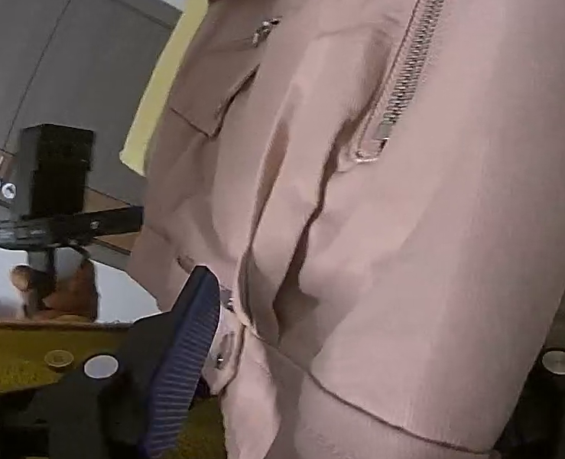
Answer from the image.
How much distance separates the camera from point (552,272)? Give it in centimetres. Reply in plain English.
Roughly 8.0 centimetres.
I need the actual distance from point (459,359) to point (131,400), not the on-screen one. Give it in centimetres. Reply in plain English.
The distance is about 6.0 centimetres.
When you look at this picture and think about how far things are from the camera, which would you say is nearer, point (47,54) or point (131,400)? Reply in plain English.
Closer: point (131,400)
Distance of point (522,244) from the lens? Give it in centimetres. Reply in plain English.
About 8.2 centimetres.
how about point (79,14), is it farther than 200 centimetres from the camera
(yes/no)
No.
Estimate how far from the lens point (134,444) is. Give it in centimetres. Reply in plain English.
Point (134,444) sits about 7.1 centimetres away.
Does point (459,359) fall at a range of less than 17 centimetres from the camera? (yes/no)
Yes.
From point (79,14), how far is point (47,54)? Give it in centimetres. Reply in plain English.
Best guess: 18.5 centimetres.
